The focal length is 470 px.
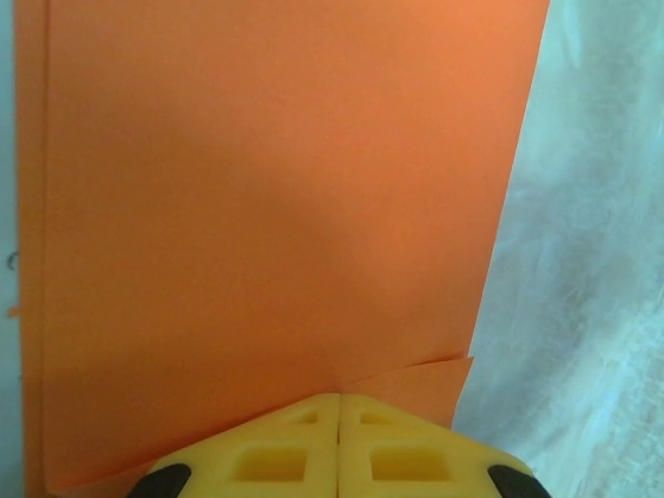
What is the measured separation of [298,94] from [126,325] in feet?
0.14

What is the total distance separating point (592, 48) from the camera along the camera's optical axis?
12.4 cm

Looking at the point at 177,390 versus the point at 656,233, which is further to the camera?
the point at 656,233

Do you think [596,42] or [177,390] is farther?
[596,42]

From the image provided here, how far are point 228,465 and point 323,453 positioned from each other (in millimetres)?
14

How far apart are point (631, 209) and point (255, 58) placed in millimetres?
166

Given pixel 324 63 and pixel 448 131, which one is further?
pixel 448 131

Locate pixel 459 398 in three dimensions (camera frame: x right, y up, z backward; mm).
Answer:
(34, -40, -126)

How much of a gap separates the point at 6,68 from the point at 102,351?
0.116 feet

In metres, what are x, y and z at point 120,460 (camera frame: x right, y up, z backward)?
(-0.031, -0.031, -0.068)

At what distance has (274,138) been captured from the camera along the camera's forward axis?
7.0cm

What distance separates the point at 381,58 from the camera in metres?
0.08

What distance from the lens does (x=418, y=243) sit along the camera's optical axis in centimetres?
9.8

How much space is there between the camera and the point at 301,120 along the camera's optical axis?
0.237 feet

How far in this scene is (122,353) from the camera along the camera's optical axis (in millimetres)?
64

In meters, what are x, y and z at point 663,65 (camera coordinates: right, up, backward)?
(0.115, 0.063, -0.159)

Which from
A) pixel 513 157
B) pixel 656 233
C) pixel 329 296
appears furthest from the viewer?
pixel 656 233

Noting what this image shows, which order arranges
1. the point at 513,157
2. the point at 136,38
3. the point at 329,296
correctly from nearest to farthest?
the point at 136,38
the point at 329,296
the point at 513,157

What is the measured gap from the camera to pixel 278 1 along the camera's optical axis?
2.54 inches

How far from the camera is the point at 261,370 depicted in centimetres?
8.0

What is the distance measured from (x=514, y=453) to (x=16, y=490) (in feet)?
0.49

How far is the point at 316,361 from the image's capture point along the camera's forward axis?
8.8 centimetres

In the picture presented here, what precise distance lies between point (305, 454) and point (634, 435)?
284mm
